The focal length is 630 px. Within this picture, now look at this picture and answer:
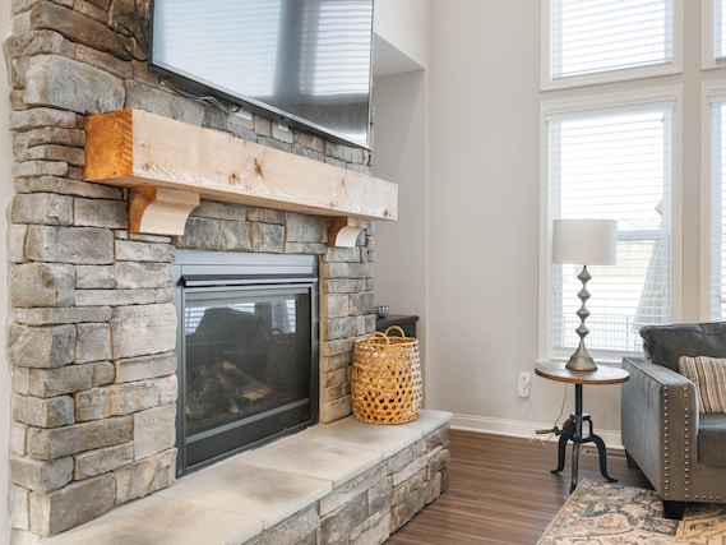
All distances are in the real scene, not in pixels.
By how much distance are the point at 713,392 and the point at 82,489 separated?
2797 millimetres

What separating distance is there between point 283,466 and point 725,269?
111 inches

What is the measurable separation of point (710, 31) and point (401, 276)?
7.87 feet

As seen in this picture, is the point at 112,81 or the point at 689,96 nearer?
the point at 112,81

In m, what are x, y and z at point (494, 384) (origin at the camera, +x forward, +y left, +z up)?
(4.20, -0.88, -0.75)

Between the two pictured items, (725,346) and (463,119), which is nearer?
(725,346)

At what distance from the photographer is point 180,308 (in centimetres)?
220

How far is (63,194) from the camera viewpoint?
173 cm

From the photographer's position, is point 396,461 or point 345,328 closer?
point 396,461

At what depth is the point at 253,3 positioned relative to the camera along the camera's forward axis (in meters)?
2.26

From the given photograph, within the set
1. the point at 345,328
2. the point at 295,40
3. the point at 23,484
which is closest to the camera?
the point at 23,484

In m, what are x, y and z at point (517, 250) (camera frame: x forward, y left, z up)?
(4.13, -1.02, 0.14)

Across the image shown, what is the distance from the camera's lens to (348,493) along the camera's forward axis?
2275 millimetres

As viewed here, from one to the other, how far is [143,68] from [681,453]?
8.59 feet

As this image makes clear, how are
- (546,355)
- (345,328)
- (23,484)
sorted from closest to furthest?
(23,484)
(345,328)
(546,355)

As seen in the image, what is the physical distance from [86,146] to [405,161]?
2.93 m

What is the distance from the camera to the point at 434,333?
14.5ft

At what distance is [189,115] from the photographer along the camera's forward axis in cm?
216

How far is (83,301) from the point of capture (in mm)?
1784

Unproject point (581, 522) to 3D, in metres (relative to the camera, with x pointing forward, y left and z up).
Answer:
(2.73, -0.95, -1.09)

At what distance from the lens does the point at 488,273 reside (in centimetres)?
423

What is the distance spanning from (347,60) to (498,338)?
215 cm

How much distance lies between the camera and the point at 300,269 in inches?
113
